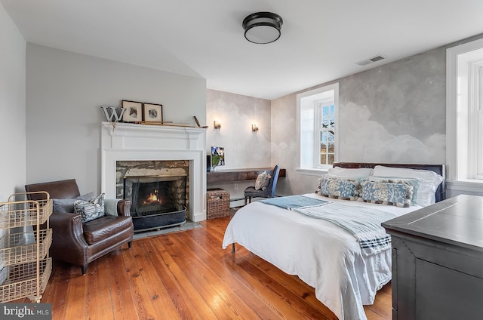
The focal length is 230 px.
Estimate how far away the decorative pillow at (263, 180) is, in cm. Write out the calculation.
Edge pixels: (266, 171), (258, 190)
Physical span ≈ 39.5 cm
Span in the image = √((266 - 258)² + (190 - 171)²) = 21 px
Distance from the camera = focal length × physical span / span in the image = 230 × 39.5 / 21 = 432.6 cm
